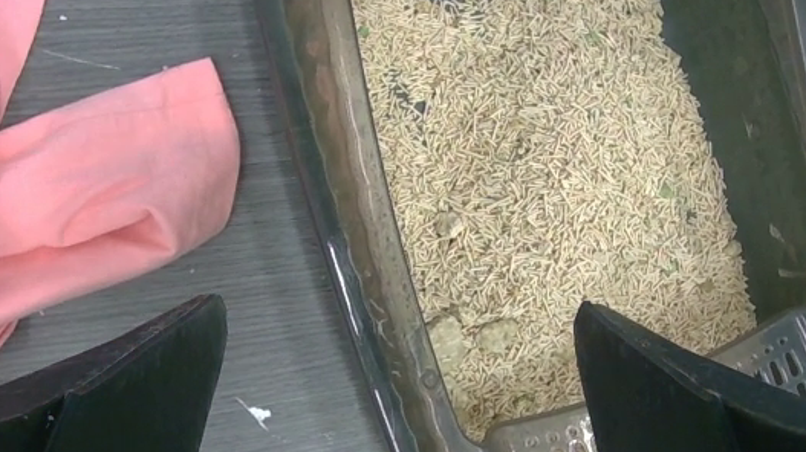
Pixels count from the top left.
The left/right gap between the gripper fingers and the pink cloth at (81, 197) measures 14.8 centimeters left.
